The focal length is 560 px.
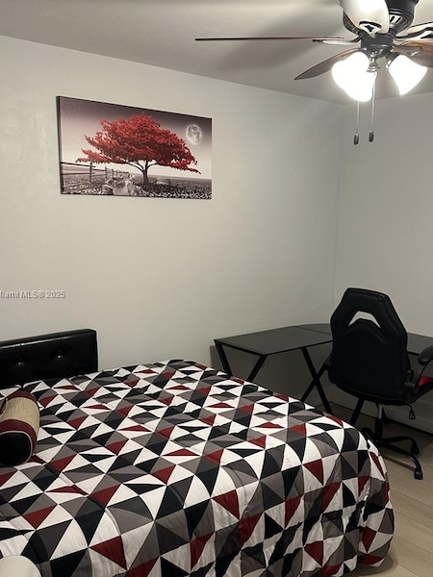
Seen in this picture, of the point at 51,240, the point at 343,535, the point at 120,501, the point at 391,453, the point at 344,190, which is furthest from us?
the point at 344,190

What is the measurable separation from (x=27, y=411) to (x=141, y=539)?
0.79 metres

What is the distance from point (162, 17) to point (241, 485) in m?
1.88

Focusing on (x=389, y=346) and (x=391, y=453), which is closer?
(x=389, y=346)

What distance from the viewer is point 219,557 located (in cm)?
191

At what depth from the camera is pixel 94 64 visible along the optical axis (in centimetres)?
298

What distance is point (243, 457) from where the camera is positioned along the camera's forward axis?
2110 mm

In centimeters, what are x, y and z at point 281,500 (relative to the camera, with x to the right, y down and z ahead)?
(24, 79, 207)

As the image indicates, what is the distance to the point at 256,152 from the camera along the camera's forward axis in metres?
3.75

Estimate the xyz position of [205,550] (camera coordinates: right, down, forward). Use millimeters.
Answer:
(-36, 875, 1870)

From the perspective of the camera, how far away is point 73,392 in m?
2.76

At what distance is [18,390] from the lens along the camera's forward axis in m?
2.65

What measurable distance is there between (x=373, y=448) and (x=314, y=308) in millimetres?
1975

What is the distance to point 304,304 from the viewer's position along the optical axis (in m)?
4.26

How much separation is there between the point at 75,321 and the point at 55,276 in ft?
0.91

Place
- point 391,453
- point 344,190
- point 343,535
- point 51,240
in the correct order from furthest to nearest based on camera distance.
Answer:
point 344,190 → point 391,453 → point 51,240 → point 343,535

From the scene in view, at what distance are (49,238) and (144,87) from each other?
3.29ft

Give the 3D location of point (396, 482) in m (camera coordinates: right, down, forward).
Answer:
(1.05, 1.13, 3.20)

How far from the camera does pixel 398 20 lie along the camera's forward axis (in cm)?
187

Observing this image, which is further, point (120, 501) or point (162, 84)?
point (162, 84)

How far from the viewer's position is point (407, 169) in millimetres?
3864

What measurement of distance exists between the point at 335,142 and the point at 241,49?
168 centimetres

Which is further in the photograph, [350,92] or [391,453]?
[391,453]
